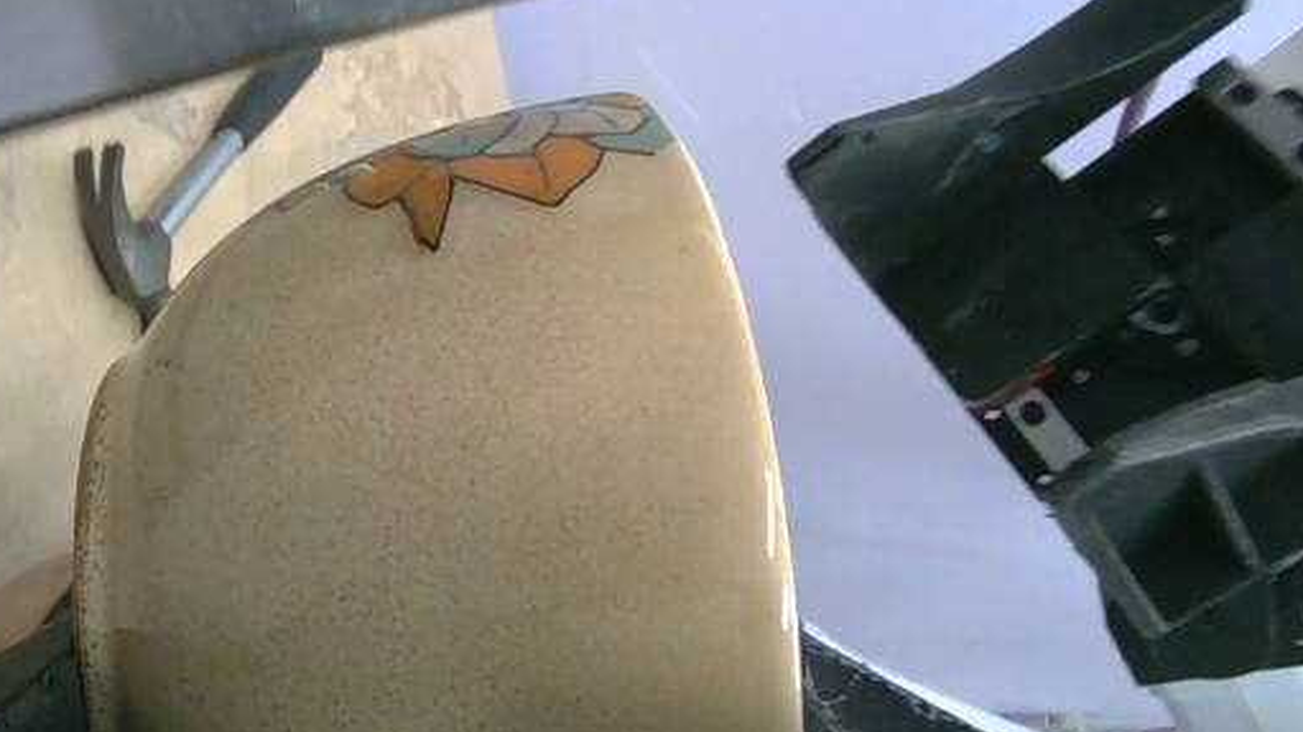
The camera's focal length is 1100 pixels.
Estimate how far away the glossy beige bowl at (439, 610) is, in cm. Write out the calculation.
True size: about 6.3 cm
Edge pixels: (77, 544), (786, 544)
Size in the image = 786 - 77 = 709 px
Distance = focal length * true size / size in the image = 1100 * 6.3 / 709 = 9.8 cm
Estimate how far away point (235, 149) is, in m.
0.395
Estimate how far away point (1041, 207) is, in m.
0.234
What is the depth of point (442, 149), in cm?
10.8
